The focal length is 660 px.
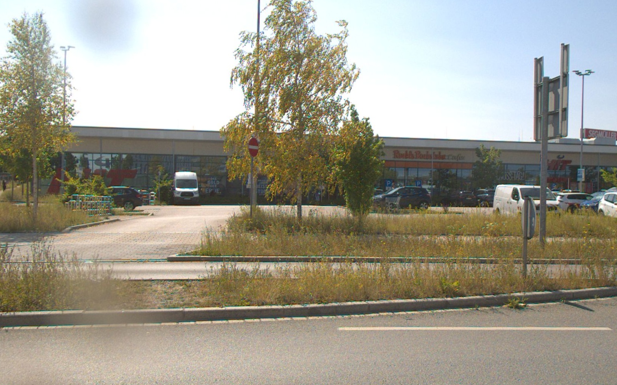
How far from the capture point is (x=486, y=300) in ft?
27.3

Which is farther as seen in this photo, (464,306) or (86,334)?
(464,306)

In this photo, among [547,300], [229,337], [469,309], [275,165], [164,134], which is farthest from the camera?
[164,134]

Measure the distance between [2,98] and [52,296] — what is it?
1735 cm

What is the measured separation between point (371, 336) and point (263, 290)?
6.60ft

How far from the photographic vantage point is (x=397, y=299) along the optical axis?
26.4ft

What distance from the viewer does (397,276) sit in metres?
9.22

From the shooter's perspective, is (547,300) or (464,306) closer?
(464,306)

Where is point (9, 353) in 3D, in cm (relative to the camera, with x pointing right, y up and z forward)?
(-261, -135, 587)

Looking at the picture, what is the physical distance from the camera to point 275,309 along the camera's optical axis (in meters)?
7.47

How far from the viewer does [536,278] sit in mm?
9340

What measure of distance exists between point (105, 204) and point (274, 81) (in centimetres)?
1590

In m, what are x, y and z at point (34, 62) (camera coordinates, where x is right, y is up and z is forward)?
(-9.01, 4.07, 22.18)

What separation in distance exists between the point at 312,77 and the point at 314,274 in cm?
1527

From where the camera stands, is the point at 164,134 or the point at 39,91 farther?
the point at 164,134

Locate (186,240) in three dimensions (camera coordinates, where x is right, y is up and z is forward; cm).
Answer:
(-319, -120, 1745)

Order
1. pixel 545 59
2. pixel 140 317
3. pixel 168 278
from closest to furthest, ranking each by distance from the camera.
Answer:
pixel 140 317 < pixel 168 278 < pixel 545 59

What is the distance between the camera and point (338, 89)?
22.5m

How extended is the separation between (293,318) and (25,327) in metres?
2.80

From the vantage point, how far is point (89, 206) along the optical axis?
3106 cm

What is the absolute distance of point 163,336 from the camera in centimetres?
653

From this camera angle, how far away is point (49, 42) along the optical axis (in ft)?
73.2

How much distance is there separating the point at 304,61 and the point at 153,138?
42.3m
